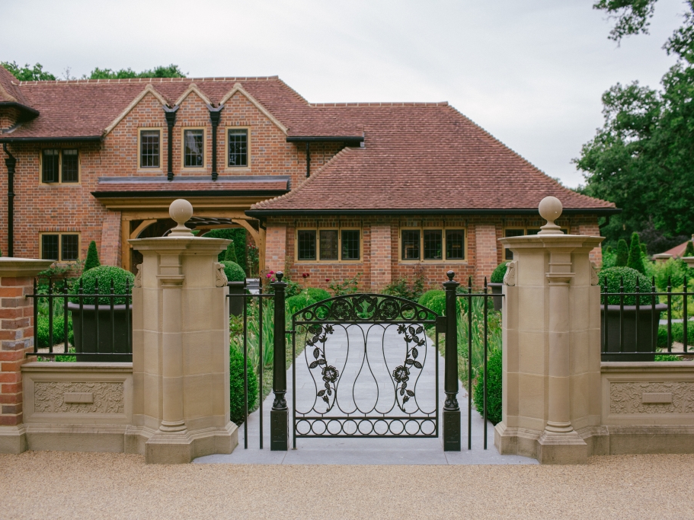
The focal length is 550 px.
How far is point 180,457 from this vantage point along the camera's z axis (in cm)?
461

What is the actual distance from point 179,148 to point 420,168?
28.9ft

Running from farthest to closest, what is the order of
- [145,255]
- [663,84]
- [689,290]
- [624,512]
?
[663,84]
[689,290]
[145,255]
[624,512]

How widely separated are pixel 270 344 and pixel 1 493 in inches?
207

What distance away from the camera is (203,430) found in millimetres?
4800

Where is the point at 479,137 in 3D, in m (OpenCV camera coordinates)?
(4.87, -4.50, 20.01)

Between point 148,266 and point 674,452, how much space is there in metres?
4.85

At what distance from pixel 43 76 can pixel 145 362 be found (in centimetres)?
4034

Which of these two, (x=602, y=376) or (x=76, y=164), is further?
(x=76, y=164)

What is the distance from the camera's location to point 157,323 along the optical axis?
467 centimetres

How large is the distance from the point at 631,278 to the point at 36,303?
7393 mm

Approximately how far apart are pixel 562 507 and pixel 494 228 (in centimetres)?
1429

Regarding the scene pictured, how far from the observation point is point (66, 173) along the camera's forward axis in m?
20.5

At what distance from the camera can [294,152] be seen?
19.9m

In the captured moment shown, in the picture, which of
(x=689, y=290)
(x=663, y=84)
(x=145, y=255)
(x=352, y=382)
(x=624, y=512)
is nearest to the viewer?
(x=624, y=512)

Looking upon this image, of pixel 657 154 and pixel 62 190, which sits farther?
pixel 657 154

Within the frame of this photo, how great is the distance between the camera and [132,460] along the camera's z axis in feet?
15.5

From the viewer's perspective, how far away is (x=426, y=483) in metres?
4.19

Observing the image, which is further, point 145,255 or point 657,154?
point 657,154

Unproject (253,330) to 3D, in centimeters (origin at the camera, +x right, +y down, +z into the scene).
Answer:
(-184, 139, 1080)

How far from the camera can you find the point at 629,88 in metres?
36.1

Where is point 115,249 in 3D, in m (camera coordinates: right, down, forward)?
(-8.22, -0.38, 19.64)

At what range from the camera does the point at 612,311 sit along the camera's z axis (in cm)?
771
